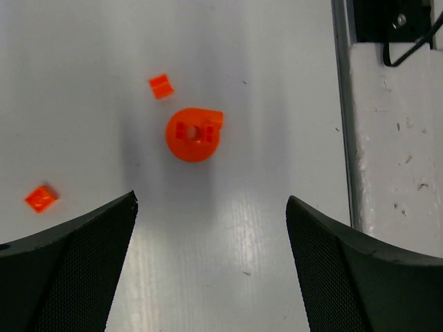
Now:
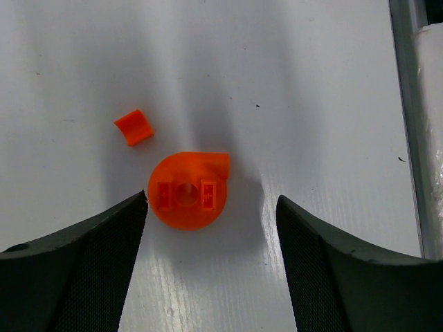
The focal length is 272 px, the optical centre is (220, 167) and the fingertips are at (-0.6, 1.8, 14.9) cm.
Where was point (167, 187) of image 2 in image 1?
[183, 125]
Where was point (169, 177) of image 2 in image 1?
[183, 120]
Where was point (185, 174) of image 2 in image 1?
[194, 120]
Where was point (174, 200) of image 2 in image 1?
[186, 135]
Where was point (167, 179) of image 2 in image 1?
[182, 121]
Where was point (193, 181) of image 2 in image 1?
[199, 125]
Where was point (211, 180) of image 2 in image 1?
[211, 125]
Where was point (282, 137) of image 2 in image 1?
[258, 105]
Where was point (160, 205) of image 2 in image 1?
[176, 136]
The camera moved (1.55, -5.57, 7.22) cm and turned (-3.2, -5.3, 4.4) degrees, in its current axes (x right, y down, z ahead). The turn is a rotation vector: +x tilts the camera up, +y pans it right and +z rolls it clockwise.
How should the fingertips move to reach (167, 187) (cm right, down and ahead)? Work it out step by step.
In image 1: (183, 125)
Lens distortion: small
Corrected for the turn = (183, 125) rotated by (3.2, 5.3, -4.4) degrees = (204, 112)
Parallax in y = 112 - 187 = -75 px
Pixels from centre = 112 - 167 = -55 px
Depth = (focal length × move down - pixels from centre × move ahead) / parallax = (272 × (-5.57) - (-55) × 7.22) / (-75) = (-1515.04 - (-397.1)) / (-75) = -1117.94 / (-75) = 14.9 cm
Right of the camera = (x - centre x) × depth / focal length = (167 - 220) × 14.9 / 272 = -2.9 cm
Down from the camera = (y - centre y) × depth / focal length = (187 - 167) × 14.9 / 272 = 1.1 cm
Offset = (right, down, depth) - fingertips = (-2.9, 1.1, 14.9) - (-0.6, 1.8, 14.9) = (-2.3, -0.7, 0.0) cm
Between the fingers? maybe
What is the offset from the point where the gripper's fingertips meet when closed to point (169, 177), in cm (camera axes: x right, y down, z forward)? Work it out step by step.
In image 1: (183, 120)
Lens distortion: small
Corrected for the turn = (183, 120) rotated by (3.2, 5.3, -4.4) degrees = (204, 107)
Parallax in y = 107 - 177 = -70 px
Pixels from centre = 107 - 167 = -60 px
Depth = (focal length × move down - pixels from centre × move ahead) / parallax = (272 × (-5.57) - (-60) × 7.22) / (-70) = (-1515.04 - (-433.2)) / (-70) = -1081.84 / (-70) = 15.5 cm
Right of the camera = (x - centre x) × depth / focal length = (169 - 220) × 15.5 / 272 = -2.9 cm
Down from the camera = (y - centre y) × depth / focal length = (177 - 167) × 15.5 / 272 = 0.6 cm
Offset = (right, down, depth) - fingertips = (-2.9, 0.6, 15.5) - (-0.6, 1.8, 14.9) = (-2.3, -1.2, 0.6) cm
Between the fingers? maybe
